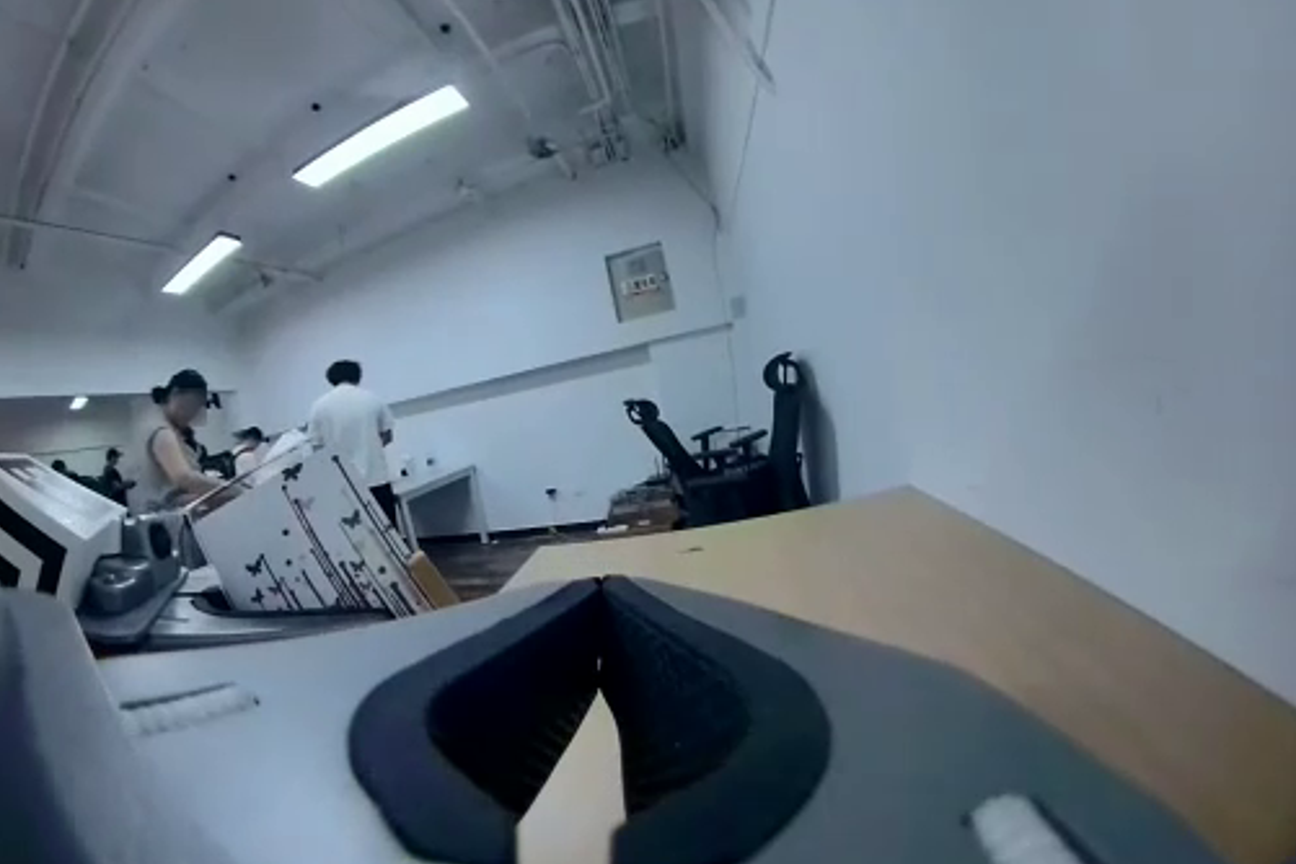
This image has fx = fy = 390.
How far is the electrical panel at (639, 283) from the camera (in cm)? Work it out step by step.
Real span ≈ 50.5 cm
Opposite edges: (632, 250), (647, 316)
Span in the image = sqrt((647 - 632)^2 + (316 - 250)^2) = 68 px
Distance from the camera = focal length * real span / span in the image = 390 * 50.5 / 68 = 289.6 cm
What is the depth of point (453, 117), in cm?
220.9
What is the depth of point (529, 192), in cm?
293.6
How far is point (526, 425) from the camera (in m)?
3.110
